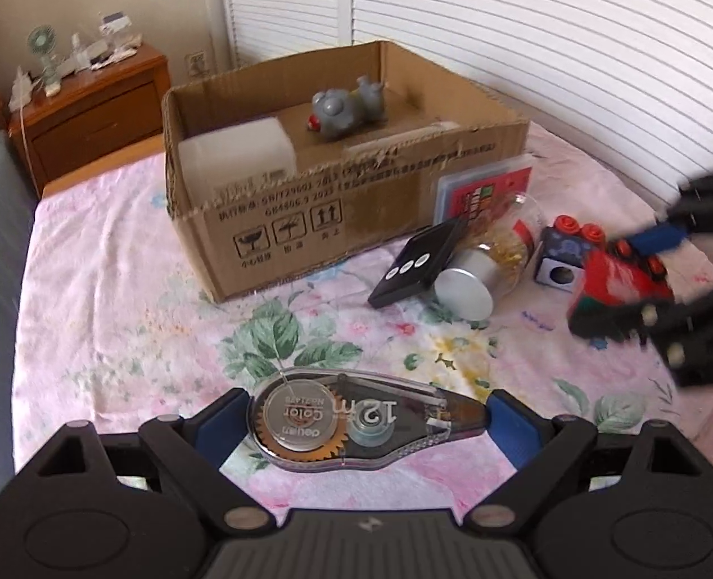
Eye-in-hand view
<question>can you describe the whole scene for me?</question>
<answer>a gripper is holding a see-through correction tape dispenser above a bed or table covered with a pink floral cloth. behind it there's an open cardboard box with a grey toy inside, and a clear jar, a black item and some colorful toys sit next to the box. a wooden nightstand with a small fan is in the back left, near white slatted doors.</answer>
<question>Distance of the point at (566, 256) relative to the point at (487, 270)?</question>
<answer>Roughly 0.070 m.</answer>
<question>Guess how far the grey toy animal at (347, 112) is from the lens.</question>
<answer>I'd estimate 0.353 m.</answer>
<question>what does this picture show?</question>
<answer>a gripper holding a small tape dispenser over a floral cloth, with a cardboard box and assorted small items behind it.</answer>
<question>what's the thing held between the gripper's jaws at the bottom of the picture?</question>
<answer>it's a see-through correction tape dispenser.</answer>
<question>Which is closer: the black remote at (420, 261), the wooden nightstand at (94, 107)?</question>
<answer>That's the black remote.</answer>
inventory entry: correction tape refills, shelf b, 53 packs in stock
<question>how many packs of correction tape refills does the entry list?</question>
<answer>it lists 53 packs.</answer>
